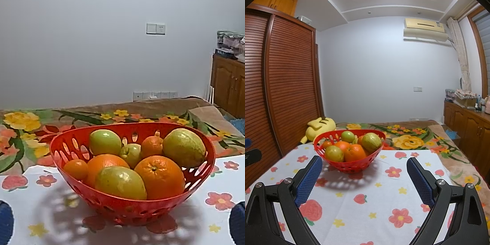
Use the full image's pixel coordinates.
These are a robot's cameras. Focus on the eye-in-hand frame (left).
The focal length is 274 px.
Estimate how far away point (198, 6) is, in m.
2.216
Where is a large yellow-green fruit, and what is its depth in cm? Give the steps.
Location: (184, 147)
Opposite edges: (167, 135), (203, 161)
Apparent span = √((203 − 167)² + (161 − 135)²) = 44 px
Physical span ≈ 6.8 cm
Depth = focal length × physical span ÷ apparent span = 274 × 6.8 ÷ 44 = 42.3 cm
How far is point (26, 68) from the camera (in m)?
2.112
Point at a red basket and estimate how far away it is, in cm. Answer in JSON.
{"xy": [133, 208], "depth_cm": 32.1}
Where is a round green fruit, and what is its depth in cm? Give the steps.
Location: (105, 142)
Opposite edges: (88, 142), (121, 142)
Apparent span = 121 − 88 = 33 px
Physical span ≈ 5.6 cm
Depth = focal length × physical span ÷ apparent span = 274 × 5.6 ÷ 33 = 46.5 cm
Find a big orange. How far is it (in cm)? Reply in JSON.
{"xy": [160, 177], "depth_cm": 36.2}
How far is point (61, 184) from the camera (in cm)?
47.7
